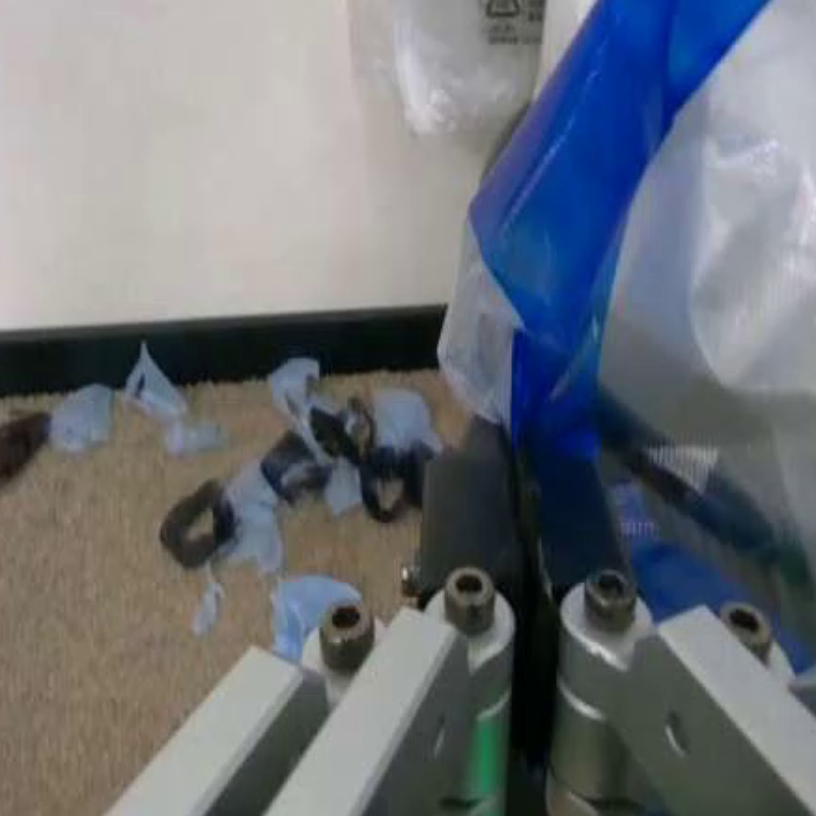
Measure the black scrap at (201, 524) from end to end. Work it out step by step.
Real size ≈ 4.8 cm
Edge pixels: (180, 502), (222, 547)
Apparent size = √((222 − 180)² + (547 − 502)²) = 62 px
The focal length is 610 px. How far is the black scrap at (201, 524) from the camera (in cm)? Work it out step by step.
Depth = focal length × real size ÷ apparent size = 610 × 4.8 ÷ 62 = 47.2 cm
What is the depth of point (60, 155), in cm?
43.2
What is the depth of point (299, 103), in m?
0.436
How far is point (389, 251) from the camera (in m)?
0.503
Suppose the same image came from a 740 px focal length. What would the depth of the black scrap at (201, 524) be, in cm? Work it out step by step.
Depth = focal length × real size ÷ apparent size = 740 × 4.8 ÷ 62 = 57.3 cm
